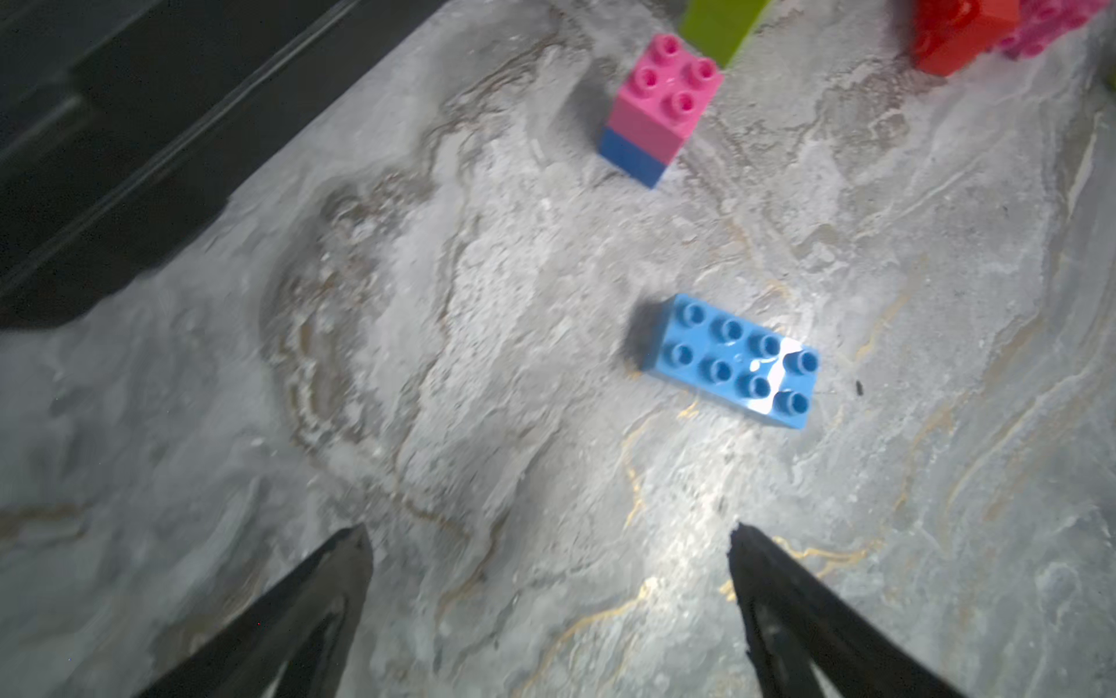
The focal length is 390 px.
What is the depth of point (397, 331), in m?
0.163
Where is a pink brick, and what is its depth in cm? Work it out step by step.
Position in the image: (668, 91)
Endpoints: (630, 74), (699, 120)
Span in pixels = √((699 - 630)² + (120 - 74)²) = 83 px
Physical span ≈ 3.0 cm
Depth = focal length × physical span / span in pixels = 390 × 3.0 / 83 = 14.1 cm
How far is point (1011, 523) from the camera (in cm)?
17.4
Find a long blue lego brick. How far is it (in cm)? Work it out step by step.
Position in the image: (711, 352)
Endpoints: (657, 329), (812, 394)
Span in pixels = √((812 - 657)² + (394 - 329)²) = 168 px
Physical span ≈ 6.5 cm
Depth = focal length × physical span / span in pixels = 390 × 6.5 / 168 = 15.1 cm
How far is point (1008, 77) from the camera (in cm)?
20.8
